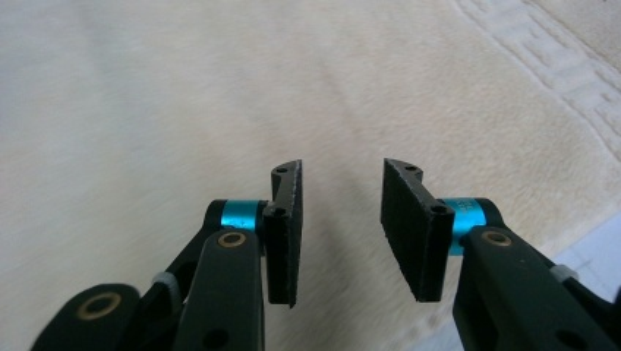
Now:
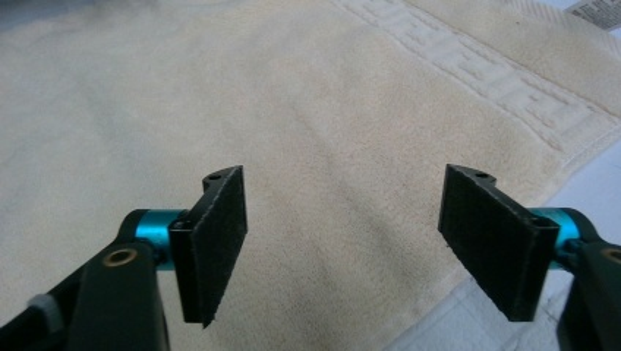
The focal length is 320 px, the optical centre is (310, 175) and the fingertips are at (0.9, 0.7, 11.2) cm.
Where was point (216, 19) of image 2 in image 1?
out of view
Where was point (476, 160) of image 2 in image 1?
[529, 162]
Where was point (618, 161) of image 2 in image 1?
out of view
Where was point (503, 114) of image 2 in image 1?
[569, 112]
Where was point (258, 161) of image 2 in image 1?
[273, 121]
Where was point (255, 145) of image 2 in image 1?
[271, 101]
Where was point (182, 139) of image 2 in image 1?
[188, 84]
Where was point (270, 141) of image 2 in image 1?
[289, 98]
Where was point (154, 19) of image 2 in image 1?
out of view
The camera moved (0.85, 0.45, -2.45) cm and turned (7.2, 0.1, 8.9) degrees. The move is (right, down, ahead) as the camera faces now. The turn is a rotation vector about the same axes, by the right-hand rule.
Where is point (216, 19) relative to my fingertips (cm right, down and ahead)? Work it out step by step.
Match in image 1: out of view, so can't triangulate
Estimated depth ≈ 25.7 cm
Right of the camera = (x − centre x) × depth / focal length = (216 − 310) × 25.7 / 320 = -7.5 cm
Down from the camera = (y − centre y) × depth / focal length = (19 − 175) × 25.7 / 320 = -12.5 cm
From the fingertips = (right, down, depth) − fingertips = (-7.5, -12.5, 25.7) − (0.9, 0.7, 11.2) = (-8.4, -13.2, 14.5) cm
Between the fingers? no
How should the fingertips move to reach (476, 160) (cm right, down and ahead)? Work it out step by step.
Match in image 1: (529, 162)
Lens distortion: small
With the camera's turn undone = (529, 162) rotated by (-7.2, -0.1, -8.9) degrees = (526, 169)
Shift in x = 526 − 476 = 50 px
Pixels from centre = 526 − 310 = 216 px
Depth = (focal length × move right − pixels from centre × move ahead) / shift = (320 × 0.85 − 216 × (-2.45)) / 50 = (272 − (-529.2)) / 50 = 801.2 / 50 = 16.0 cm
Right of the camera = (x − centre x) × depth / focal length = (476 − 310) × 16.0 / 320 = 8.3 cm
Down from the camera = (y − centre y) × depth / focal length = (160 − 175) × 16.0 / 320 = -0.8 cm
From the fingertips = (right, down, depth) − fingertips = (8.3, -0.8, 16.0) − (0.9, 0.7, 11.2) = (7.4, -1.5, 4.8) cm
Between the fingers? no
